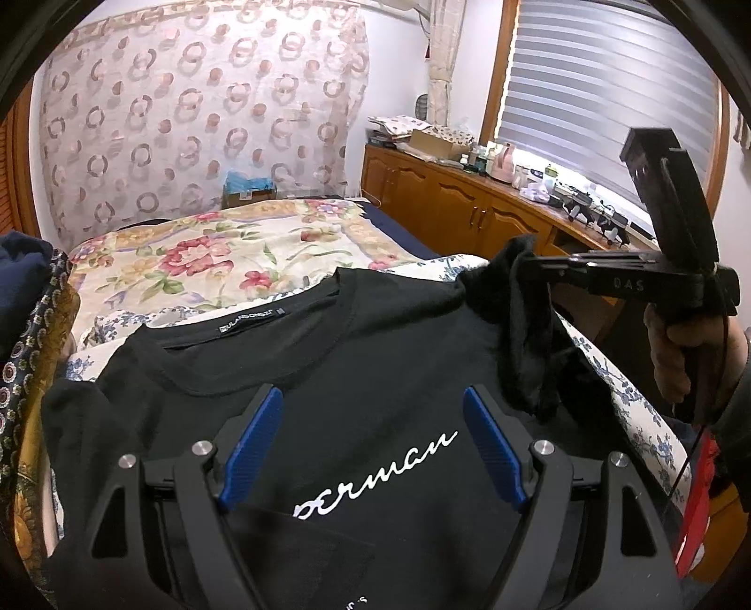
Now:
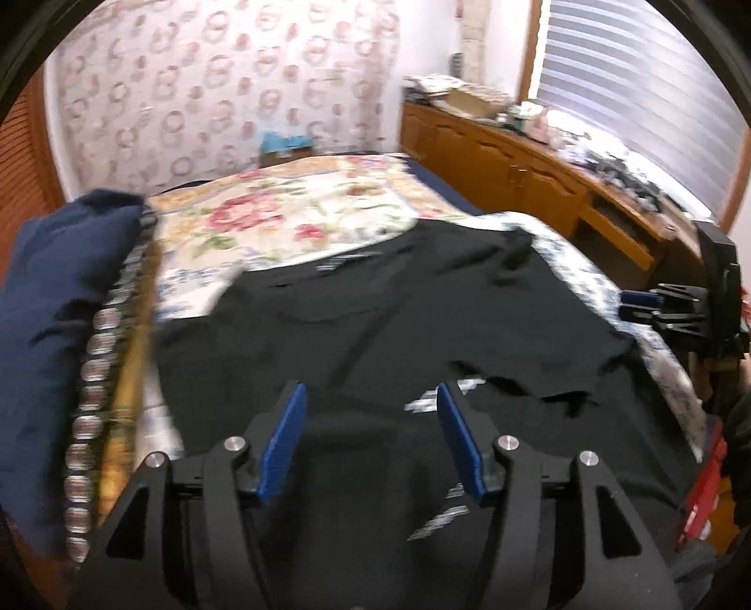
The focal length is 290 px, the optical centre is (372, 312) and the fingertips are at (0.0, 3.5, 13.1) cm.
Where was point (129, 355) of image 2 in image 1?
[29, 411]
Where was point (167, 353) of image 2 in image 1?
[55, 416]
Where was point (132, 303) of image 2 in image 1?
[29, 358]
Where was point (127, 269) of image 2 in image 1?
[34, 320]
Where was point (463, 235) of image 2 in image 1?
[394, 285]
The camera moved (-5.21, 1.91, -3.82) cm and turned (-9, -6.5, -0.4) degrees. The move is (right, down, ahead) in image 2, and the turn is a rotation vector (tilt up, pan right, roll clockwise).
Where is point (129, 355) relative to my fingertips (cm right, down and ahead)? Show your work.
Match in image 1: (29, 411)
Lens distortion: too large to triangulate
Depth by eye ≈ 15.5 cm
Right of the camera ≈ -17.9 cm
Down from the camera ≈ 3.1 cm
Offset = (right, down, depth) - fingertips = (-17.9, 3.1, 15.5) - (0.0, 3.5, 13.1) = (-17.9, -0.4, 2.4) cm
Is that point where the fingertips would close? no
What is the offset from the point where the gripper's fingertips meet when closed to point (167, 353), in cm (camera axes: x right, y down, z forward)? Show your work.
Match in image 1: (55, 416)
Lens distortion: too large to triangulate
Depth by eye ≈ 15.7 cm
Right of the camera ≈ -13.8 cm
Down from the camera ≈ 2.7 cm
Offset = (right, down, depth) - fingertips = (-13.8, 2.7, 15.7) - (0.0, 3.5, 13.1) = (-13.8, -0.8, 2.6) cm
Is that point where the fingertips would close? no
